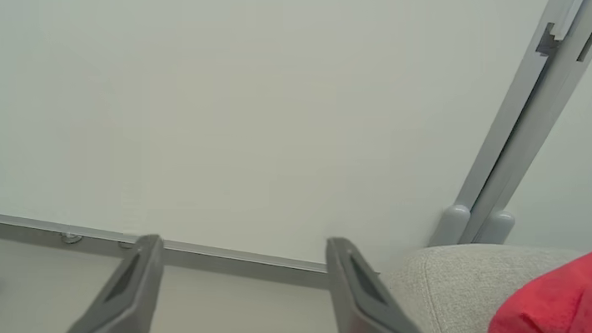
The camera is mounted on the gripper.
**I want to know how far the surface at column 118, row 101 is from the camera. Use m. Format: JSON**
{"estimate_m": 0.584}

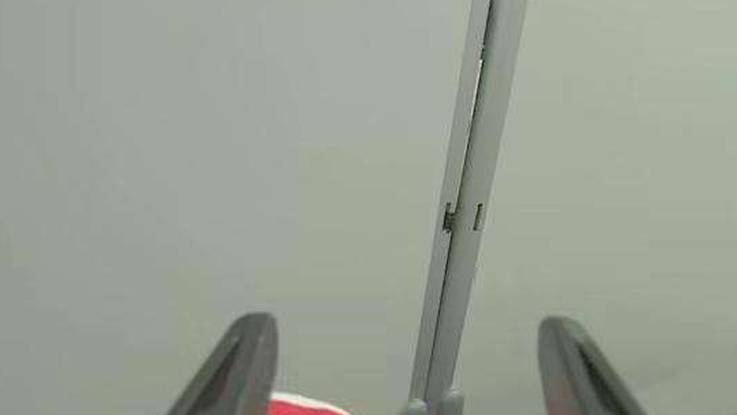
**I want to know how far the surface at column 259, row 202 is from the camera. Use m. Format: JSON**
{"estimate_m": 0.655}

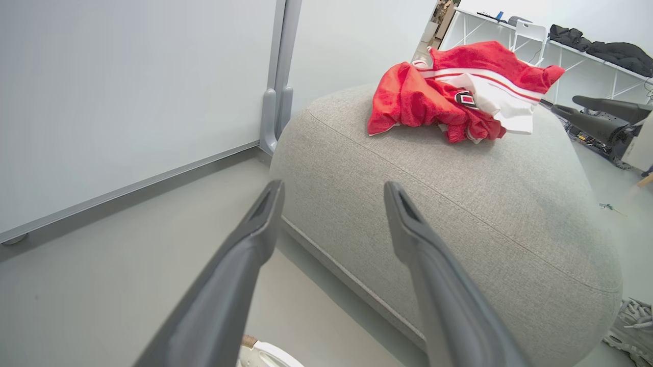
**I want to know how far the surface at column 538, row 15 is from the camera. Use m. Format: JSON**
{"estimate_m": 2.951}

